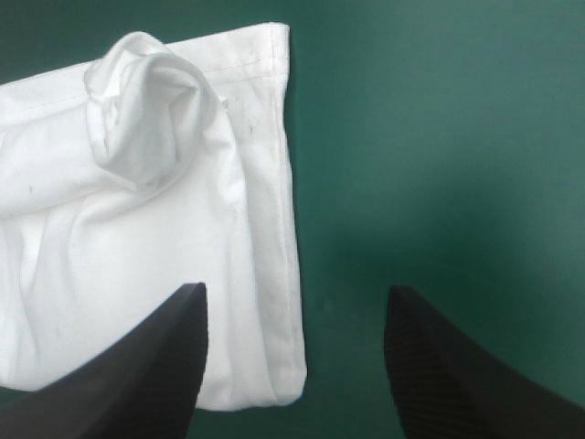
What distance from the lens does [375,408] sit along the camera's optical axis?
0.618 ft

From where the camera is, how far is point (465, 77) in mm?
177

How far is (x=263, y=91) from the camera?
205 millimetres

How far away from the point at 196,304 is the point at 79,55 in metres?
0.201

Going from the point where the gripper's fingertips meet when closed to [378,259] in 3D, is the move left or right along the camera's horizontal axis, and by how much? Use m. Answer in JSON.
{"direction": "right", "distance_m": 0.035}

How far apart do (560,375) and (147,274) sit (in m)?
0.179

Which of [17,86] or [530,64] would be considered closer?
[530,64]

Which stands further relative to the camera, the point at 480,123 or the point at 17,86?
the point at 17,86

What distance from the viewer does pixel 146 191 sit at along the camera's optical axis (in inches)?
8.51

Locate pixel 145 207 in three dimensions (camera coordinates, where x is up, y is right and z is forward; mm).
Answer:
(-4, -72, 224)

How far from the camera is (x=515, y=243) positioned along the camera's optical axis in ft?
0.559

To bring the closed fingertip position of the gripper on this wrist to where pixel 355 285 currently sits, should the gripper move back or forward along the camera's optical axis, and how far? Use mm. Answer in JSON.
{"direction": "forward", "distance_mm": 70}

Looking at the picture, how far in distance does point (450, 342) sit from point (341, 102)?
0.128 metres

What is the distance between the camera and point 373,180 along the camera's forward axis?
0.626ft

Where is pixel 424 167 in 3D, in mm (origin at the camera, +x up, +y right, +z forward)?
(12, 54, 183)

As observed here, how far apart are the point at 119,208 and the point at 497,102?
17.7 centimetres

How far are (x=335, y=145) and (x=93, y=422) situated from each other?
152 millimetres

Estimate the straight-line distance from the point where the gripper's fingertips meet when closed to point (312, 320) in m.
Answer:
0.081

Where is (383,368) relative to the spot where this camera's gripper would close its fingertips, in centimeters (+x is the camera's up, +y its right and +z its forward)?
(-3.8, 3.7, 6.5)

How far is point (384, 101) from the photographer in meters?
0.190

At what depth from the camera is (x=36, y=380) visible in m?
0.246

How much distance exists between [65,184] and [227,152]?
90mm

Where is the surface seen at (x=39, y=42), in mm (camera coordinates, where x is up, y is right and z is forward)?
(90, -145, 263)

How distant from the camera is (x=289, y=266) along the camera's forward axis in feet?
0.664
